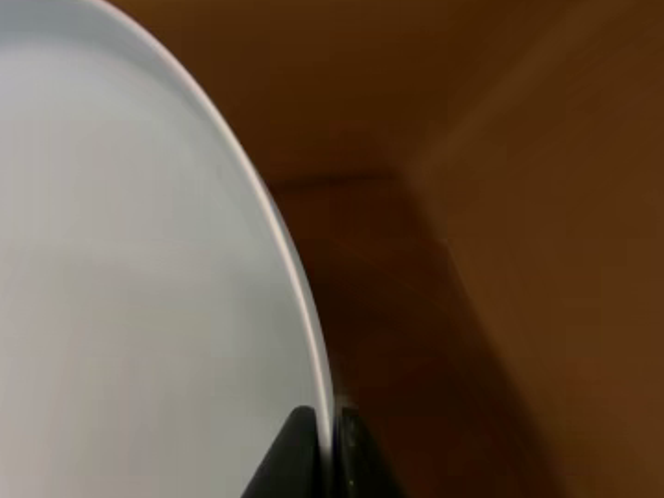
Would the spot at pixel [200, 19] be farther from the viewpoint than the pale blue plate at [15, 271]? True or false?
True.
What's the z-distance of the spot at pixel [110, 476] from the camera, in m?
0.153 metres.
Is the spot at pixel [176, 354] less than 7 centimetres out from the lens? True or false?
False.
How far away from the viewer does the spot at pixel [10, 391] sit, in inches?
6.4 inches.
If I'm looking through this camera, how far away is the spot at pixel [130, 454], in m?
0.153 metres.
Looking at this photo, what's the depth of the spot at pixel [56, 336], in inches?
6.3 inches.
